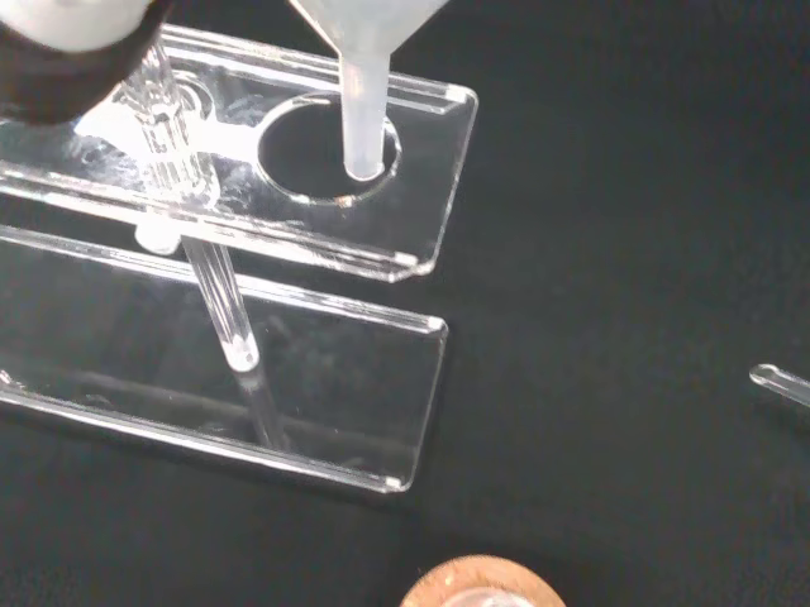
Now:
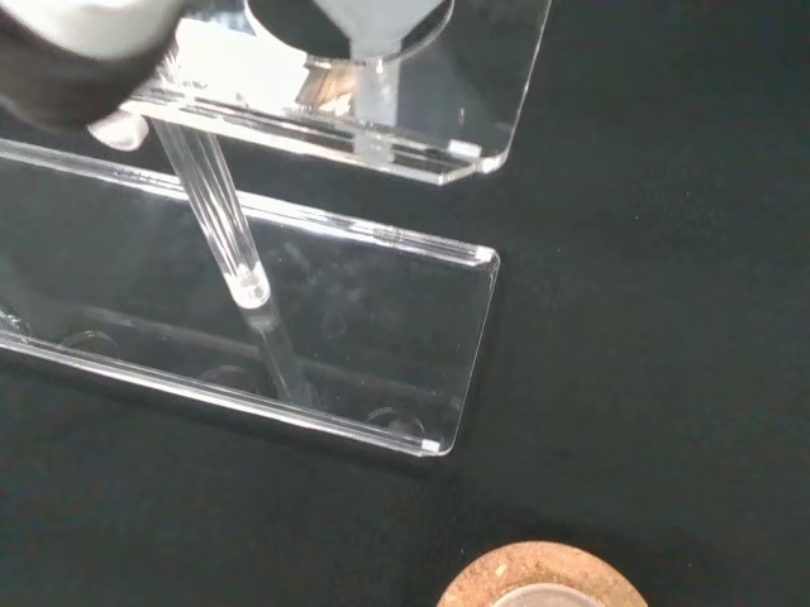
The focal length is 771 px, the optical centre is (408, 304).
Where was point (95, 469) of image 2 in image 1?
[110, 509]
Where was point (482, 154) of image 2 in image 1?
[417, 262]
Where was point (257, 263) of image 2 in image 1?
[249, 334]
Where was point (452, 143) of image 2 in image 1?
[397, 254]
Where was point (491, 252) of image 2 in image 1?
[441, 321]
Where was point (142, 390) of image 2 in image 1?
[149, 441]
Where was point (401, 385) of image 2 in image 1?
[367, 433]
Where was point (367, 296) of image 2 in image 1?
[339, 360]
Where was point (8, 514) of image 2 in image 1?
[36, 547]
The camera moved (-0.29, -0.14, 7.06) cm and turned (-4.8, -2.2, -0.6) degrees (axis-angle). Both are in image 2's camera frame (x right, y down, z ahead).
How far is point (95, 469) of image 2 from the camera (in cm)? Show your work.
In image 1: (110, 509)
Lens distortion: small
Corrected for the turn = (110, 509) rotated by (4.8, 2.2, 0.6) degrees = (147, 436)
Parallax in x = 147 - 95 = 52 px
Pixels from centre = 147 - 408 = -261 px
Depth = (focal length * move right - pixels from centre * move ahead) / parallax = (771 * (-0.29) - (-261) * 7.06) / 52 = (-223.59 - (-1842.66)) / 52 = 1619.07 / 52 = 31.1 cm
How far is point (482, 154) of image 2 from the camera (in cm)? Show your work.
In image 1: (417, 262)
Lens distortion: small
Corrected for the turn = (417, 262) rotated by (4.8, 2.2, 0.6) degrees = (448, 197)
Parallax in y = 197 - 154 = 43 px
Pixels from centre = 197 - 304 = -107 px
Depth = (focal length * move down - pixels from centre * move ahead) / parallax = (771 * (-0.14) - (-107) * 7.06) / 43 = (-107.94 - (-755.42)) / 43 = 647.48 / 43 = 15.1 cm
